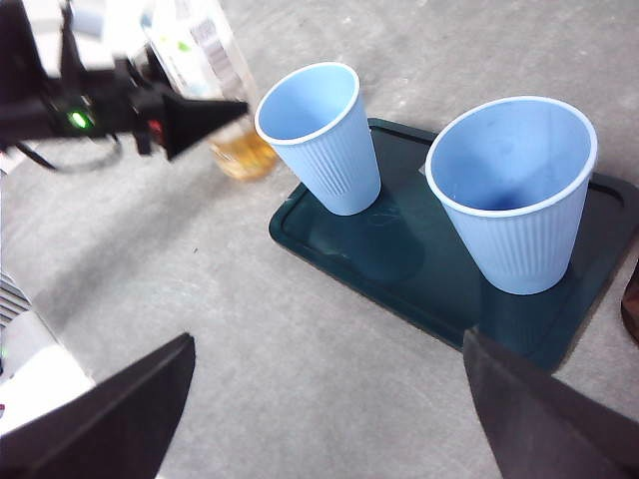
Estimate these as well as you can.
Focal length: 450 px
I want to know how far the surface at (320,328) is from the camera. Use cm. 35.0 centimeters
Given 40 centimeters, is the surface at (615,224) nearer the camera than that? yes
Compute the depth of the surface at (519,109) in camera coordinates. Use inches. 10.2 inches
